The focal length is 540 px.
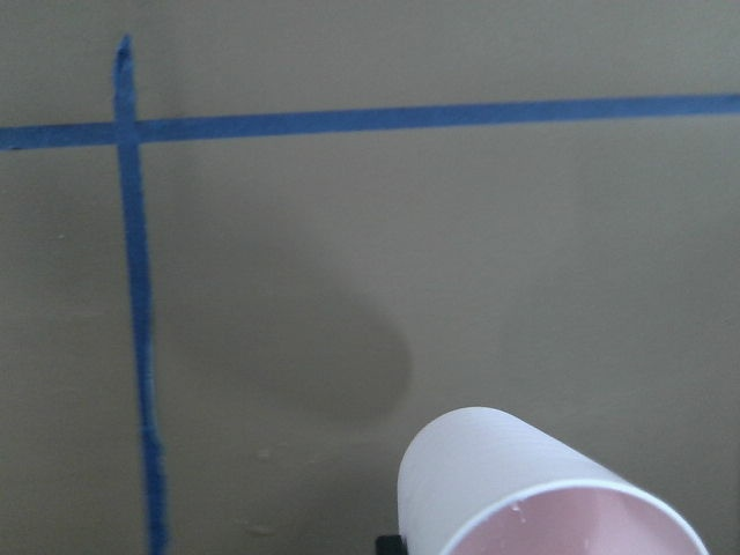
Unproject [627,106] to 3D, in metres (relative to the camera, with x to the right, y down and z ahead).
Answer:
(0.127, -0.086, 0.266)

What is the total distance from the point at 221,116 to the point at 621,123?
194mm

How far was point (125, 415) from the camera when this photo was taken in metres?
0.253

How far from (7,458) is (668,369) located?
0.328 metres

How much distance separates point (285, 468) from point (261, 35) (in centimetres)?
20.5

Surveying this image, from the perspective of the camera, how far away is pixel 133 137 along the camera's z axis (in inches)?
9.60

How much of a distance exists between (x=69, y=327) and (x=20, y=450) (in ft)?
0.206

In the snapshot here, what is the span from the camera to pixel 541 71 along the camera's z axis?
0.260 m

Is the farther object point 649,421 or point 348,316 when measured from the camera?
point 649,421

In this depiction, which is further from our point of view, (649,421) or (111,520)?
(649,421)

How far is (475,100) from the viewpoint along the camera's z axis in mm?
258

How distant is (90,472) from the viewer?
0.832ft

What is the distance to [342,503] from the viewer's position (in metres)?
0.268

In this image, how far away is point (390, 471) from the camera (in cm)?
26.9

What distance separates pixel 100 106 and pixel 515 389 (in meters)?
0.238

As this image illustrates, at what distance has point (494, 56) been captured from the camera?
0.257 m

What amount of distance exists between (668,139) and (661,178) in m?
0.020

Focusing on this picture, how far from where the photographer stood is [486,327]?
10.54 inches

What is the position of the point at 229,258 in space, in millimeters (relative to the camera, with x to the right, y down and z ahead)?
(-66, -10, 252)

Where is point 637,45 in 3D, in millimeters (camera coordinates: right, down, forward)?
(131, -116, 264)
